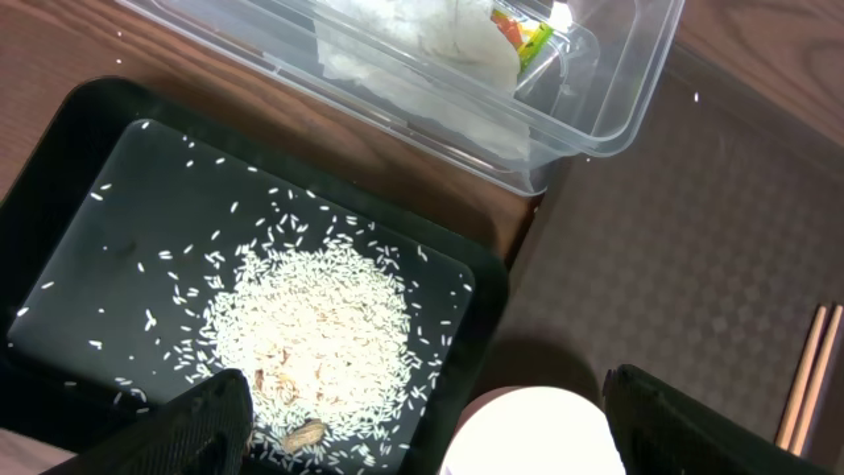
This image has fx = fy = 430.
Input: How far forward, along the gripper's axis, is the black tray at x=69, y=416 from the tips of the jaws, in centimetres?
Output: 10.2
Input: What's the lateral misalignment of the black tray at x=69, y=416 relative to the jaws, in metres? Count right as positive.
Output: -0.203
